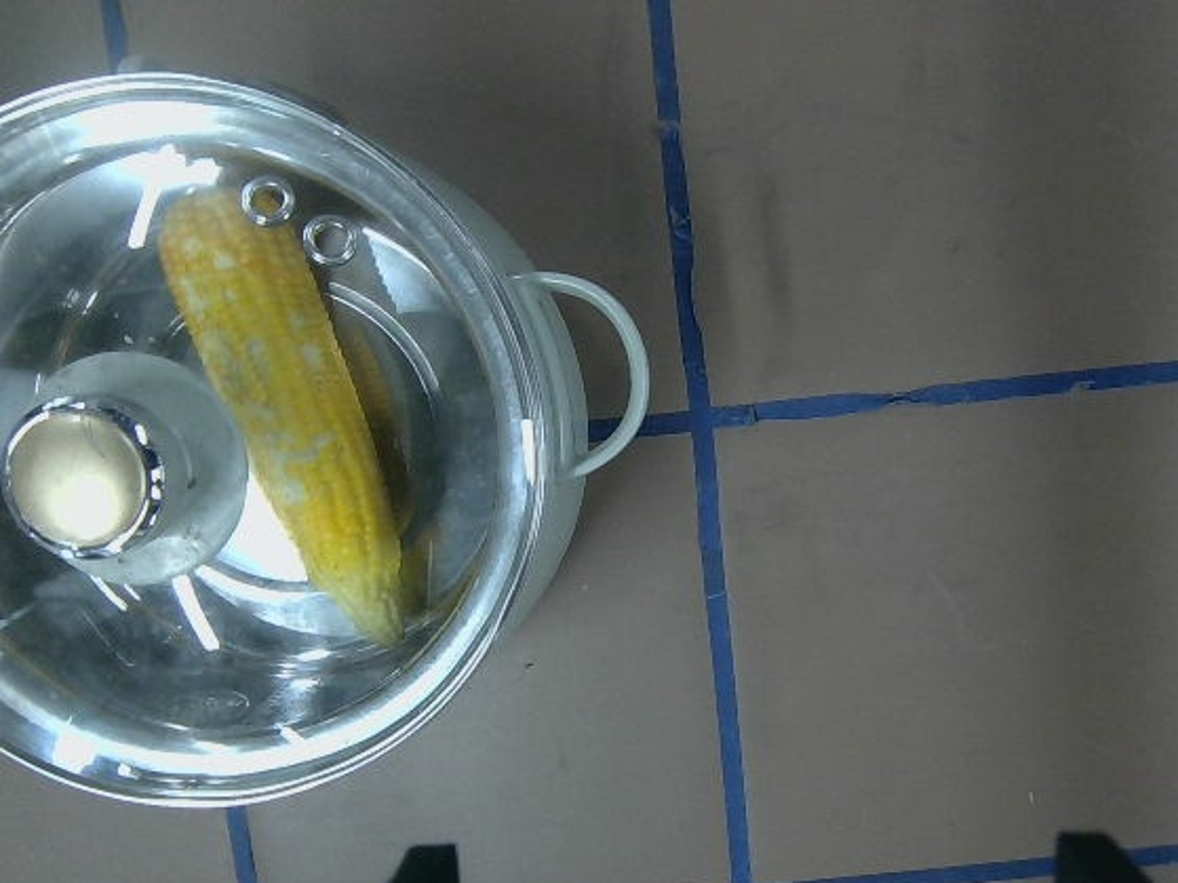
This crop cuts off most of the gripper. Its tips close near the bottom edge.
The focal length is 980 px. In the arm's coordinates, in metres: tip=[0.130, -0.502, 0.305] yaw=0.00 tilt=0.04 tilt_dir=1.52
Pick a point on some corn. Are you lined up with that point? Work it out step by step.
Corn: pixel (241, 283)
Spot straight below the gripper: (705, 582)
Offset right in the picture ≈ -0.167 m
Offset up in the picture ≈ 0.127 m
Picture right, in the arm's axes = (cos(yaw), sin(yaw)) = (cos(0.00), sin(0.00)) = (1.000, 0.000)
Picture up, in the arm's axes = (-sin(yaw), cos(yaw)) = (0.000, 1.000)
Move = offset right * picture right + offset up * picture up = -0.167 * (1.000, 0.000) + 0.127 * (0.000, 1.000) = (-0.167, 0.127) m
Goal = tip + move = (0.130, -0.502) + (-0.167, 0.127) = (-0.037, -0.375) m
Length of the move = sqrt((-0.167)^2 + 0.127^2) = 0.210 m
Lined up (within 0.02 m)? 0.210 >= 0.02, so no
